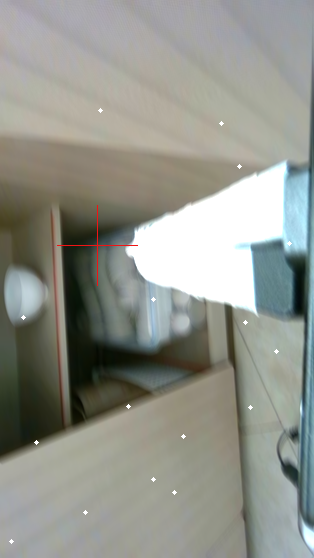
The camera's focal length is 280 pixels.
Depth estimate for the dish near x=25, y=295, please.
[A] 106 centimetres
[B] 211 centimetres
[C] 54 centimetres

[C] 54 centimetres

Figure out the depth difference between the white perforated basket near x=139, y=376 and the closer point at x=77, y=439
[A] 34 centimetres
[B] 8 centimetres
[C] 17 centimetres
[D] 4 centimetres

[A] 34 centimetres

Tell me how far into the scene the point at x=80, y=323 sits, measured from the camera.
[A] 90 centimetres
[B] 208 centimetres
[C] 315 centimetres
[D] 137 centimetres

[A] 90 centimetres

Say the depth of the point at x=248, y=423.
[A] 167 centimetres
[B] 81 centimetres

[B] 81 centimetres

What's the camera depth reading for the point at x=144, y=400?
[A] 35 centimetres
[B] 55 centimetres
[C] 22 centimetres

[B] 55 centimetres

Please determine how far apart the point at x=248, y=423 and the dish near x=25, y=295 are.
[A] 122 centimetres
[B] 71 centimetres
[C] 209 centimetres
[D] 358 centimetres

[B] 71 centimetres

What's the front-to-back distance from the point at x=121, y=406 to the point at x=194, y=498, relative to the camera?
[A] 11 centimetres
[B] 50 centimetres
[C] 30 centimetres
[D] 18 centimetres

[A] 11 centimetres

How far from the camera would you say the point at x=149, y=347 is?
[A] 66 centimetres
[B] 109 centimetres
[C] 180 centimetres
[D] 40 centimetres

[A] 66 centimetres

